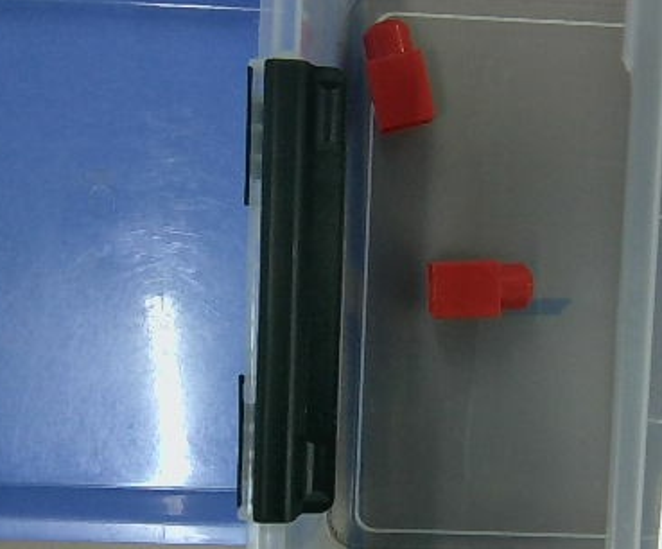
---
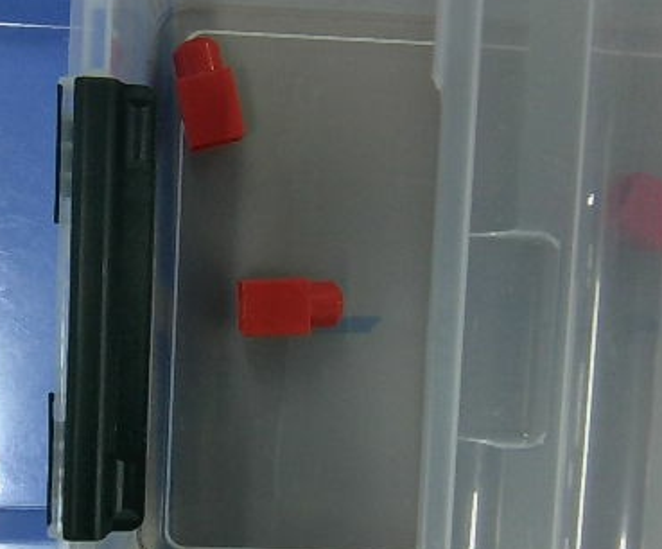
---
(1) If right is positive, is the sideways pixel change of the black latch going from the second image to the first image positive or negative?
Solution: positive
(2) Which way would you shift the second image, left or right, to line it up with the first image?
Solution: right
